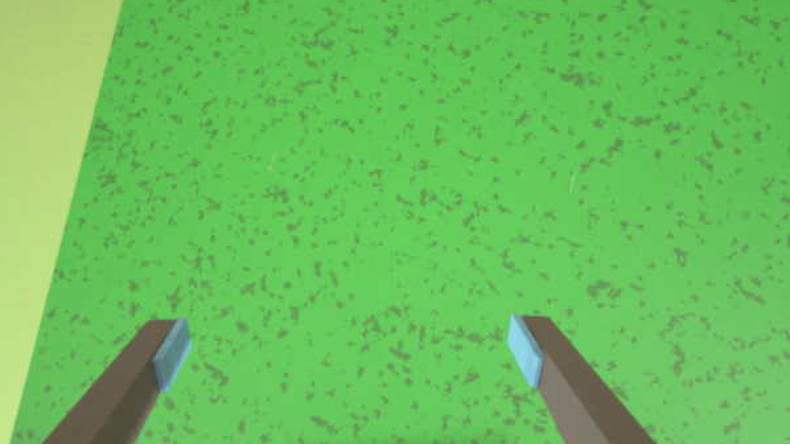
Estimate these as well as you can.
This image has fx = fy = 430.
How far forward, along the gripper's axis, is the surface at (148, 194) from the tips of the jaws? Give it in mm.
Something like 143 millimeters.
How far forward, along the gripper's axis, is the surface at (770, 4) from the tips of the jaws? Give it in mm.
Something like 153 millimeters.
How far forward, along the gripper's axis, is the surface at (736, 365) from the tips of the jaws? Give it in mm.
Something like 60 millimeters.
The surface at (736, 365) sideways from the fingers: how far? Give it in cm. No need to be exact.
Estimate: 17 centimeters to the right.
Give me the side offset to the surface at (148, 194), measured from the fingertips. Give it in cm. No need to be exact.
11 centimeters to the left.
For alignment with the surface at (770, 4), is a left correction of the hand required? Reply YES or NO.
NO
